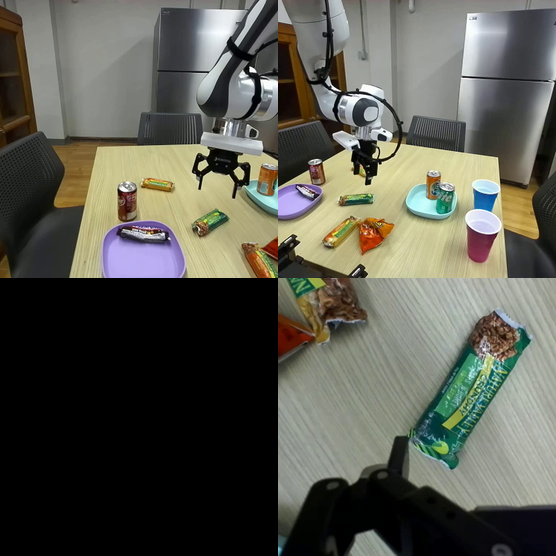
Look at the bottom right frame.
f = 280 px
The surface at (402, 424) and the orange-wrapped bar at (332, 301) differ in depth, and the closer of them is the orange-wrapped bar at (332, 301).
Of the surface at (402, 457) and the surface at (534, 533), the one in front from the camera's view is the surface at (534, 533).
Between the green granola bar at (471, 389) and the surface at (439, 505), the nearer to the camera turns out to be the surface at (439, 505).
Seen from the camera, the surface at (317, 454) lies at a depth of 25.3cm.
The surface at (439, 399) sits 22.2cm from the camera.
